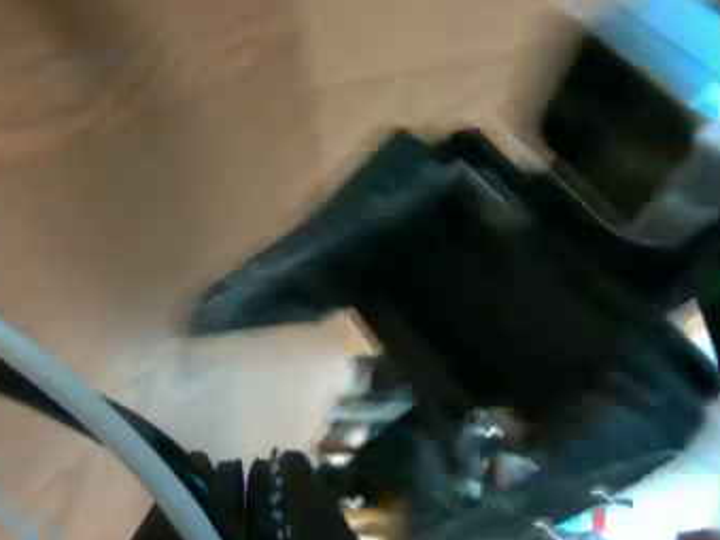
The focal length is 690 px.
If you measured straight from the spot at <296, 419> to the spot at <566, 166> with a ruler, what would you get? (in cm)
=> Around 66.2 cm, point to point.
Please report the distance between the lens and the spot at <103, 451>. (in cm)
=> The camera is 42.9 cm from the spot at <103, 451>.
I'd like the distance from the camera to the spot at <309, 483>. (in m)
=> Maybe 0.082 m.
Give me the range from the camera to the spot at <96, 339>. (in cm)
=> It's roughly 42.8 cm from the lens.
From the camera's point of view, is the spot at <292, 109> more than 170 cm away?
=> no
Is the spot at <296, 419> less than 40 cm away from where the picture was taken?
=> no
